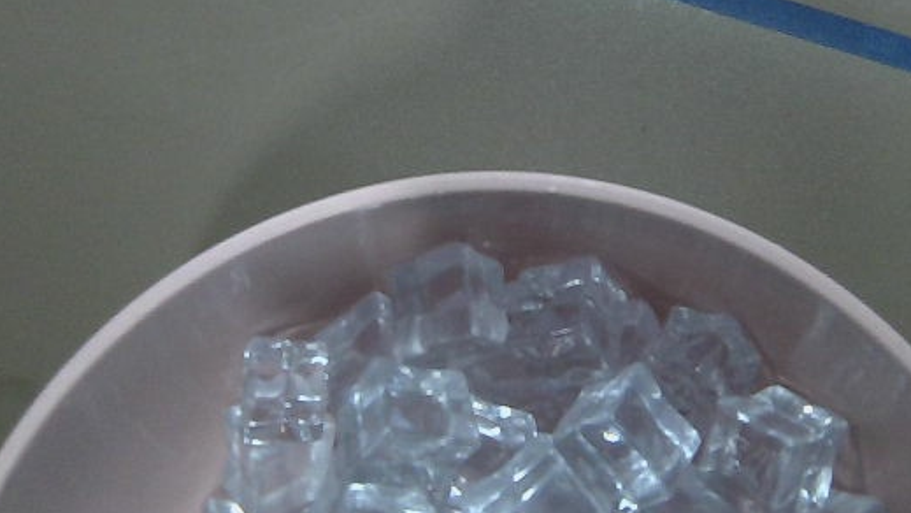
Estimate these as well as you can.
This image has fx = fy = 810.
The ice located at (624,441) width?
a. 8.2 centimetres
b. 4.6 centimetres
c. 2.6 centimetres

c. 2.6 centimetres

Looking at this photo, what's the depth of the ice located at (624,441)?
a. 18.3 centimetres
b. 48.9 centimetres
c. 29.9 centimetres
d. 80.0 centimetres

a. 18.3 centimetres

